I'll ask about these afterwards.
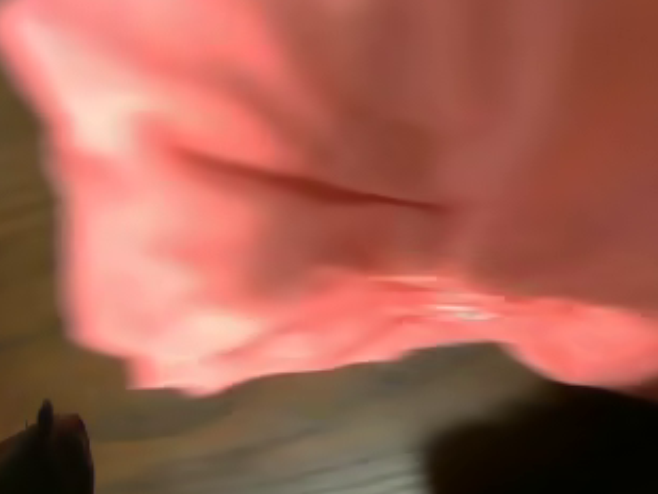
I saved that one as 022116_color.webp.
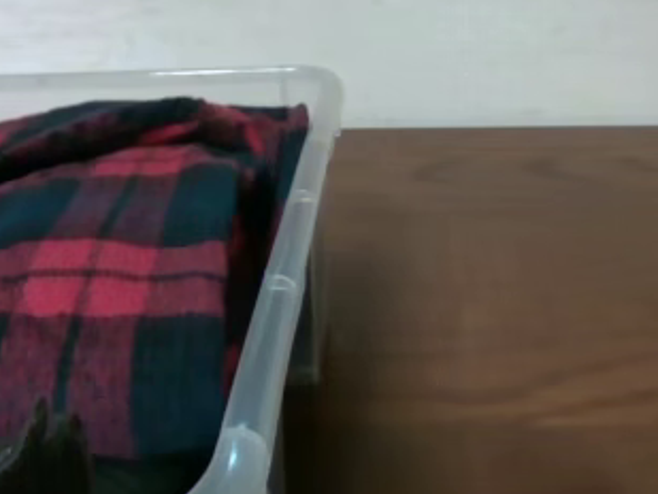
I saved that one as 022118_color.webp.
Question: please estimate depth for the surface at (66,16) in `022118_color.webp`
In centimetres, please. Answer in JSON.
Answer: {"estimate_cm": 58.7}

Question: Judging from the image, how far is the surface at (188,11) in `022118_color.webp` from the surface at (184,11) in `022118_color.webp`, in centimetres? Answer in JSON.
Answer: {"estimate_cm": 0.3}

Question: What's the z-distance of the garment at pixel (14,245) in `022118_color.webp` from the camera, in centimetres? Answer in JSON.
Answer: {"estimate_cm": 19.0}

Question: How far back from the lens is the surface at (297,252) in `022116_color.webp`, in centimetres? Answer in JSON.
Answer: {"estimate_cm": 15.3}

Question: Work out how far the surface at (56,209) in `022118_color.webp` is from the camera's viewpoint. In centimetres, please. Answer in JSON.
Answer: {"estimate_cm": 20.7}

